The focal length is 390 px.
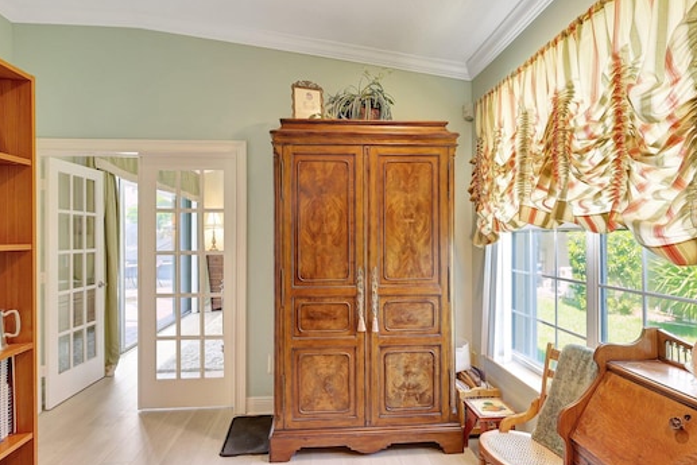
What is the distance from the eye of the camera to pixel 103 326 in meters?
3.73

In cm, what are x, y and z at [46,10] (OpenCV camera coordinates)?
(-221, -163, 283)

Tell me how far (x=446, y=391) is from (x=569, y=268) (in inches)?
40.5

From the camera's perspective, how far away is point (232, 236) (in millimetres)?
3039

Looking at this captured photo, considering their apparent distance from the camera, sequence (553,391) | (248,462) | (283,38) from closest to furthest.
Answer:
(553,391), (248,462), (283,38)

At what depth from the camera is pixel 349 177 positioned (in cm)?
235

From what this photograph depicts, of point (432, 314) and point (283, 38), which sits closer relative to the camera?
point (432, 314)

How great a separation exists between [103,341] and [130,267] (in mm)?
1788

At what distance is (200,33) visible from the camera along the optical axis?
2.98 m

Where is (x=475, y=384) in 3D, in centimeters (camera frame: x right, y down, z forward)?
(87, 105, 272)

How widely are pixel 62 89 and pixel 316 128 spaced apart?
2097 millimetres

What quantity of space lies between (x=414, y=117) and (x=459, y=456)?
240 centimetres

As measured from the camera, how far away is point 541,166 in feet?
6.37

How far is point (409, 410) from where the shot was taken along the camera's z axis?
243 centimetres

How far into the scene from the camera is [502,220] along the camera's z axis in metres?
2.44

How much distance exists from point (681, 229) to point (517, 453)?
3.69ft

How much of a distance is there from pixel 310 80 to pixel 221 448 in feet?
8.79

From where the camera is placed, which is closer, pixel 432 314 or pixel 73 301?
pixel 432 314

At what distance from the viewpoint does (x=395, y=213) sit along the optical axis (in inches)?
94.1

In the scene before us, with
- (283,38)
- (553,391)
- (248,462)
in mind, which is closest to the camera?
(553,391)

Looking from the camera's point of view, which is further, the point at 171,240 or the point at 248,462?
the point at 171,240

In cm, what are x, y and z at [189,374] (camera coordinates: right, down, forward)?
(-125, 111, 307)

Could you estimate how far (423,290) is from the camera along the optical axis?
2419 mm
